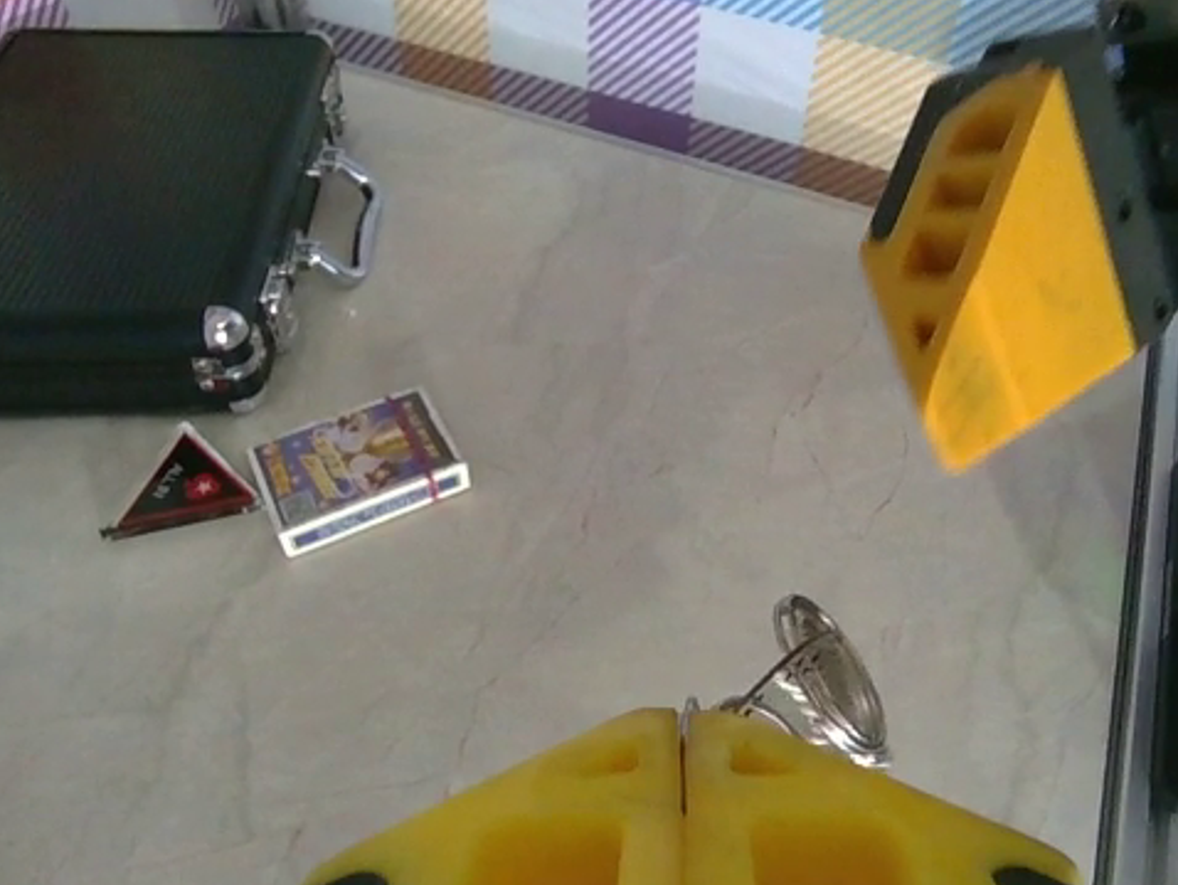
(1) I'd like to know the distance between the black case @ x=112, y=195 and the small patterned card @ x=375, y=462. I need it in metres.
Solution: Approximately 0.216m
(2) How long is the small patterned card physically in metres?
Solution: Approximately 0.087m
